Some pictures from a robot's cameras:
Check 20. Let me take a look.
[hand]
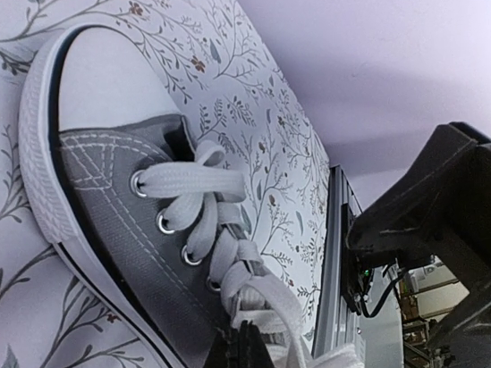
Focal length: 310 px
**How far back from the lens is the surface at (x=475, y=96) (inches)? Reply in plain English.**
The surface at (x=475, y=96) has a depth from the camera of 18.2 in.

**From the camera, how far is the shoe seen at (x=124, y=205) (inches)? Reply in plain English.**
Looking through the camera, the shoe seen at (x=124, y=205) is about 3.6 in away.

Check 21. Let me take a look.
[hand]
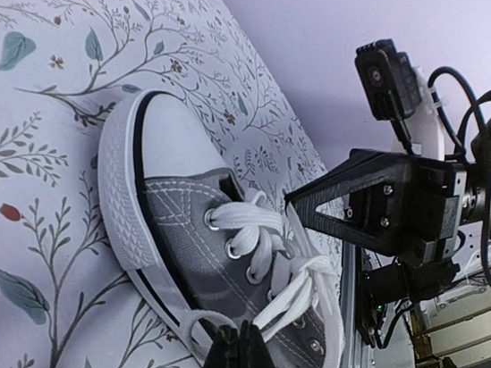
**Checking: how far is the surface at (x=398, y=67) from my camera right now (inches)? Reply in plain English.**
The camera depth at the surface at (x=398, y=67) is 6.6 in.

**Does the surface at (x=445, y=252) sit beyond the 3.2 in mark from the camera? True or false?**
true

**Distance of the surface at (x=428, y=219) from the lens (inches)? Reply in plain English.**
The camera is separated from the surface at (x=428, y=219) by 6.6 in.

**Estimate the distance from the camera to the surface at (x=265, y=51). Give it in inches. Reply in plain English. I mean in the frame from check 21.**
Relative to the camera, the surface at (x=265, y=51) sits at a depth of 21.5 in.

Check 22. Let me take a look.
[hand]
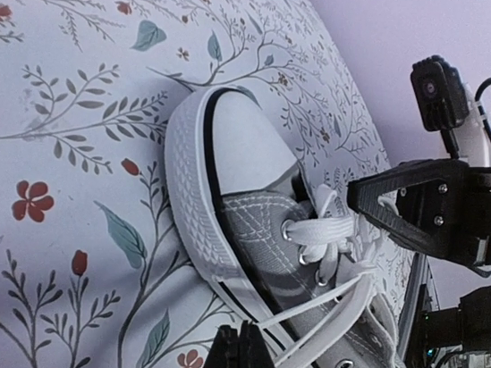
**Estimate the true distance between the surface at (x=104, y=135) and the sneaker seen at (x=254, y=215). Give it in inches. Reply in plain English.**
The surface at (x=104, y=135) and the sneaker seen at (x=254, y=215) sit about 2.9 in from each other.

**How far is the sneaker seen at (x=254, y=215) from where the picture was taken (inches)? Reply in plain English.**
Judging by eye, the sneaker seen at (x=254, y=215) is 4.8 in from the camera.

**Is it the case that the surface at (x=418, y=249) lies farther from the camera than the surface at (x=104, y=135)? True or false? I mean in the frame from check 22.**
true

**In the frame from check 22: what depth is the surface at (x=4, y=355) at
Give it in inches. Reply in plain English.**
The camera depth at the surface at (x=4, y=355) is 2.6 in.

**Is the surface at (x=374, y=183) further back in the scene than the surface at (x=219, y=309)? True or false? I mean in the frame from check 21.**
true

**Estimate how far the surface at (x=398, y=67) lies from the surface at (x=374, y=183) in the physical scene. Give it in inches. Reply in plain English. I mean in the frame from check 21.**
Measured in 3D, the distance from the surface at (x=374, y=183) to the surface at (x=398, y=67) is 3.0 in.

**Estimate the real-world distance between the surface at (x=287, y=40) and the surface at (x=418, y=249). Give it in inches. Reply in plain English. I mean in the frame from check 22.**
A straight line from the surface at (x=287, y=40) to the surface at (x=418, y=249) would be 10.6 in long.

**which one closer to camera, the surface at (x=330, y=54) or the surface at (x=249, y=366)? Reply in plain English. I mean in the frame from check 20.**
Comparing the surface at (x=330, y=54) and the surface at (x=249, y=366), the smaller distance from the camera belongs to the surface at (x=249, y=366).

